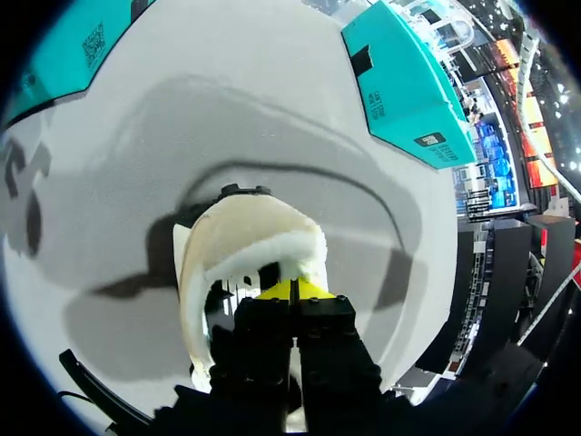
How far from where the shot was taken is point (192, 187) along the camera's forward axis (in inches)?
5.82

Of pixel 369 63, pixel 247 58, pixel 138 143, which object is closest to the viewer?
pixel 138 143

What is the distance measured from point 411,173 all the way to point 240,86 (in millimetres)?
359

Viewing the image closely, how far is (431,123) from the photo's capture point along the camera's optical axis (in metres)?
0.21

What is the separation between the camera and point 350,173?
24.6 cm

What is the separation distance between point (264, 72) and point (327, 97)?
9.6 cm

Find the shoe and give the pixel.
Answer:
[244, 242]

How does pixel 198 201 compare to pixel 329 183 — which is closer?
pixel 198 201

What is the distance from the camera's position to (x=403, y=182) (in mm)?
325

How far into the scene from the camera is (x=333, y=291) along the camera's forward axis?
0.22 metres

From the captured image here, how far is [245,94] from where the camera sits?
178mm

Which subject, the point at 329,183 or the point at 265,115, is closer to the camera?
the point at 265,115

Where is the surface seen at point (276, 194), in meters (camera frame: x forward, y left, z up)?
(0.188, 0.018, 0.014)

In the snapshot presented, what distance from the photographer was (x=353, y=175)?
0.814ft

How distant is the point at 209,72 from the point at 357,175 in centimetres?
22.8

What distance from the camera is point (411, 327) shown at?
0.33m

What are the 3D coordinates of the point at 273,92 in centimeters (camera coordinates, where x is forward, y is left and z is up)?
(19.6, 2.5, 13.7)

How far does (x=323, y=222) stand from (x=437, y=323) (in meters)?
0.66
